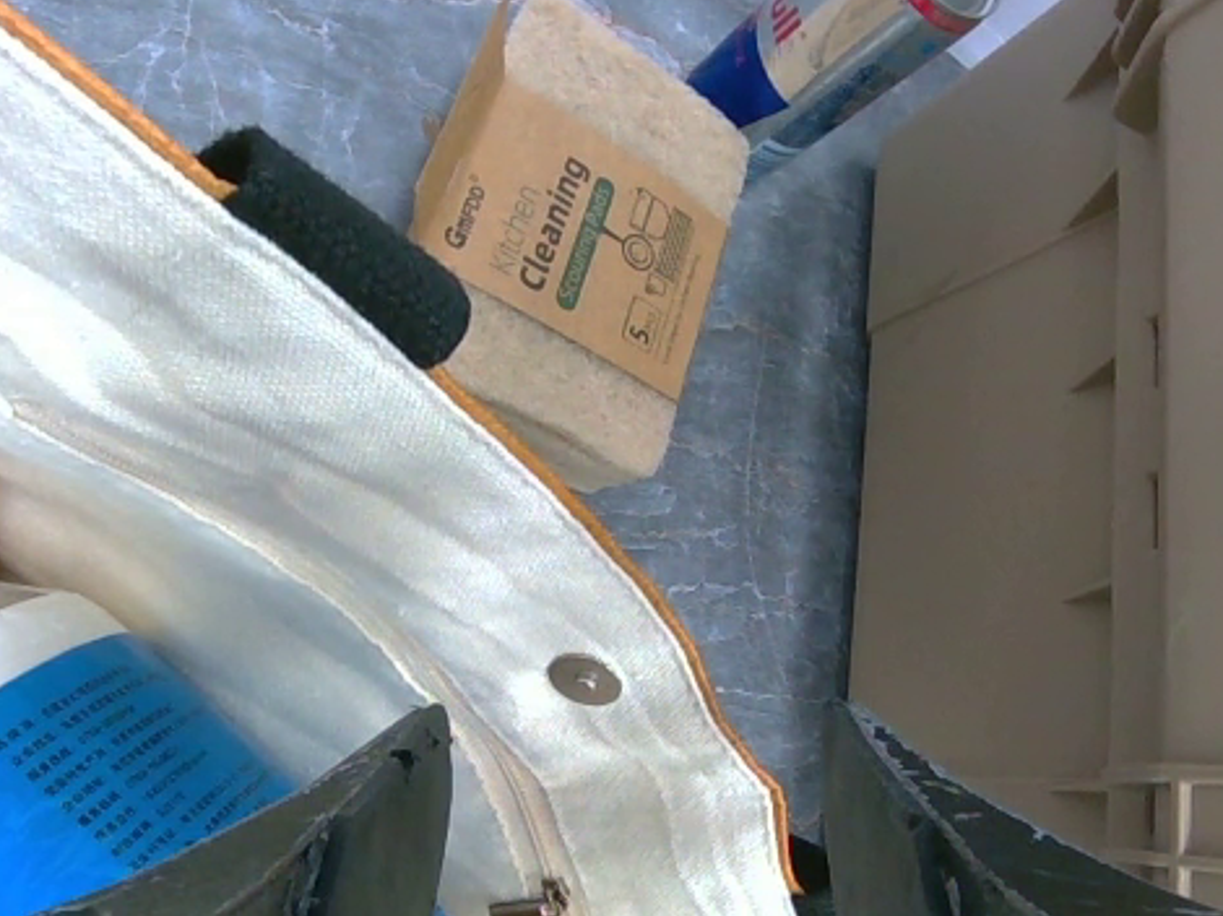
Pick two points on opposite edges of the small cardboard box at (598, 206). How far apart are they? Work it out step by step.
True span ≈ 10.3 cm
Edge pixels: (449, 122), (714, 272)
Span in pixels = √((714 - 449)² + (272 - 122)²) = 305 px
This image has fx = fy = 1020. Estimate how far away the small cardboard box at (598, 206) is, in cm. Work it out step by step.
Depth = focal length × true span / span in pixels = 1020 × 10.3 / 305 = 34.4 cm
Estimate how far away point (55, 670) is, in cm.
18.7
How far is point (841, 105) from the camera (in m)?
0.377
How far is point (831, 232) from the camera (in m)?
0.476
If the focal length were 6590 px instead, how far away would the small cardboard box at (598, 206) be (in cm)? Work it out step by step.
Depth = focal length × true span / span in pixels = 6590 × 10.3 / 305 = 222.5 cm
